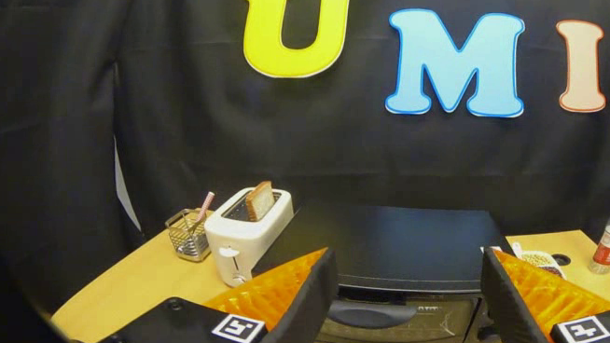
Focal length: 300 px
[request] What's the z-distance of the white toaster at pixel [244, 233] from the camera?
[A] 46.2 cm [B] 88.1 cm
[reply] [A] 46.2 cm
[request] For this image, determine the depth of the dark handle at pixel [370, 314].
[A] 27.0 cm [B] 18.8 cm
[reply] [A] 27.0 cm
[request] Now find how far the white toaster at pixel [244, 233] is from the dark handle at pixel [370, 314].
[A] 25.1 cm [B] 46.5 cm [C] 86.2 cm [D] 159.6 cm
[reply] [A] 25.1 cm
[request] I want the depth gap: how far behind pixel [212, 232] is pixel [353, 96]?
[A] 4.9 cm [B] 44.5 cm [C] 10.2 cm [D] 21.3 cm
[reply] [D] 21.3 cm
[request] What's the as-the-crow-flies distance from pixel [259, 43] to pixel [212, 232]?
[A] 53.0 cm [B] 32.2 cm
[reply] [A] 53.0 cm
[request] Give the depth of pixel [544, 123] relative to the camera.
[A] 57.1 cm [B] 94.6 cm
[reply] [A] 57.1 cm
[request] Estimate how far from the lens pixel [603, 270] is.
[A] 25.7 cm [B] 37.0 cm
[reply] [B] 37.0 cm
[request] distance pixel [603, 270] and pixel [461, 301]
[A] 24.5 cm [B] 46.6 cm
[reply] [B] 46.6 cm
